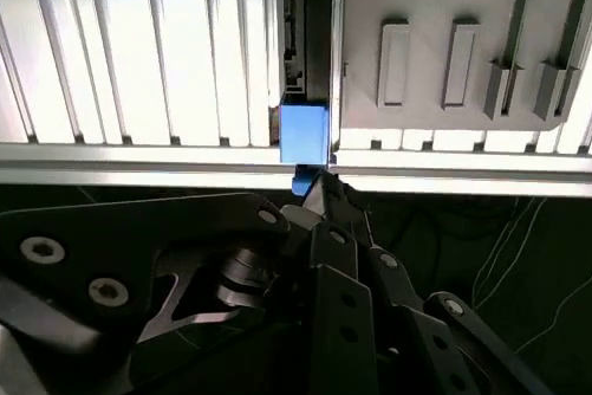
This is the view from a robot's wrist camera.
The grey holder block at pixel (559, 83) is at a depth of 12.0 in.
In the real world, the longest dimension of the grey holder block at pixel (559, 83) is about 1.3 in.
